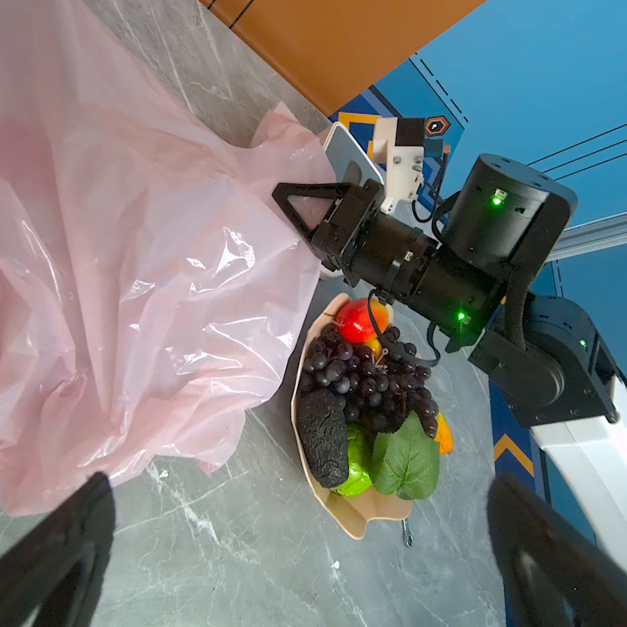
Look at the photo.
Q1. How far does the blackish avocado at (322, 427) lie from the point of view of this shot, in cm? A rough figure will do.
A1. About 39 cm from the camera.

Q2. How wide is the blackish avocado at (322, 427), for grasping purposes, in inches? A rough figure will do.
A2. roughly 2 in

